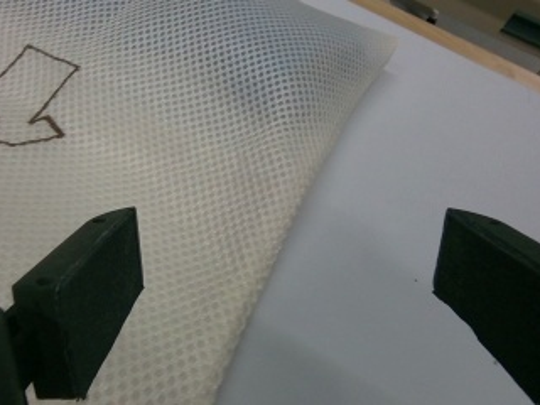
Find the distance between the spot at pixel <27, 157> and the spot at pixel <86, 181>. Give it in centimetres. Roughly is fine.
Somewhere around 3 centimetres.
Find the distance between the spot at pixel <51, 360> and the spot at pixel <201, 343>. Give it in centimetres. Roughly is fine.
Somewhere around 7 centimetres.
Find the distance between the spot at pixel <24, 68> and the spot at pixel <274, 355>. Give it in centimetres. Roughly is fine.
Somewhere around 18 centimetres.
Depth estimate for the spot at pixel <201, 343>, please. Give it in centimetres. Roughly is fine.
13 centimetres from the camera.
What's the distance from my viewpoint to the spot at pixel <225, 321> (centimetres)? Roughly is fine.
It's roughly 13 centimetres from the lens.
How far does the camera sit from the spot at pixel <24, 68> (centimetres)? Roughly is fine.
Approximately 18 centimetres.
